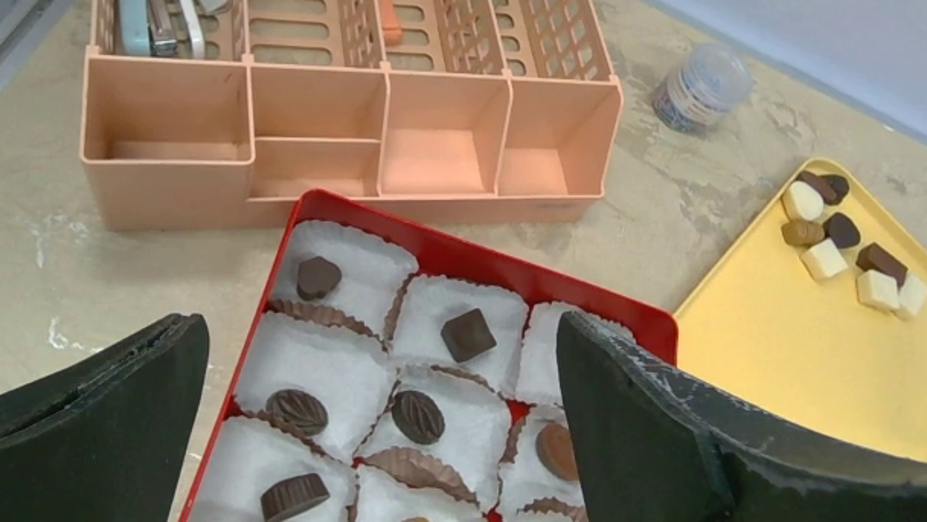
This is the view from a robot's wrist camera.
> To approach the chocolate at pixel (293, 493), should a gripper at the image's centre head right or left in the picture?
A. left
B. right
A. left
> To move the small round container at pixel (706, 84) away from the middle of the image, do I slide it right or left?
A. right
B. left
A. right
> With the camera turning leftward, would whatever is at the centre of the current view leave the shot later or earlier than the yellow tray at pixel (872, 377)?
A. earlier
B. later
B. later
